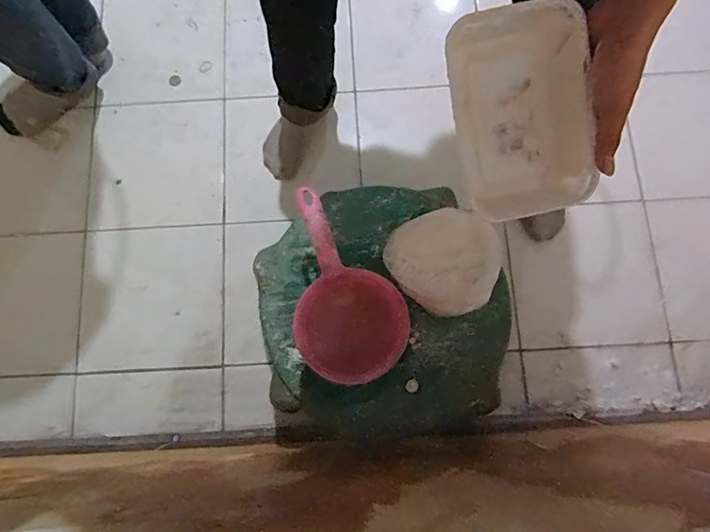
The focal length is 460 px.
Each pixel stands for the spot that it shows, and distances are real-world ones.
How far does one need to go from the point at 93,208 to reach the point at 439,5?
0.937 metres

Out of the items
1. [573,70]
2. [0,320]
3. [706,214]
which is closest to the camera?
[573,70]

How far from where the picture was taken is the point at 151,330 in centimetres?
92.9

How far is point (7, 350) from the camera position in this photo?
2.938ft

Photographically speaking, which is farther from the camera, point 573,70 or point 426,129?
point 426,129

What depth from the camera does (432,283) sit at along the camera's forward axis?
0.654m

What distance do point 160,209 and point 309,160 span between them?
0.346 meters

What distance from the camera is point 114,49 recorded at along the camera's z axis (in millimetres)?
1069

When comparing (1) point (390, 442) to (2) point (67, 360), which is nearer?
(1) point (390, 442)

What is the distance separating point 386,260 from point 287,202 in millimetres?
408

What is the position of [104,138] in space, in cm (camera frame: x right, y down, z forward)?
(-57.1, -29.1, 103.2)

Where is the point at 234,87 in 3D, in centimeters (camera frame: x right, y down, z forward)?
(-28.0, -41.4, 105.4)

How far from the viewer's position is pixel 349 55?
1067mm

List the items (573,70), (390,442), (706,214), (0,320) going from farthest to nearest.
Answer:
(706,214)
(0,320)
(390,442)
(573,70)

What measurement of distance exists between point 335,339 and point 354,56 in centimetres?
76.4

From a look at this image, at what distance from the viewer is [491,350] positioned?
0.664 metres

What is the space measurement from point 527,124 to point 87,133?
3.280 feet

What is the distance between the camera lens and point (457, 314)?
64.1 centimetres

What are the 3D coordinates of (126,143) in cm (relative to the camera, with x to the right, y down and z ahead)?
(-52.3, -28.0, 103.5)

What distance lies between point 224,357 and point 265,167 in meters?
0.422

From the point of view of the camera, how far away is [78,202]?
100.5cm

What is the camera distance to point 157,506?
484mm
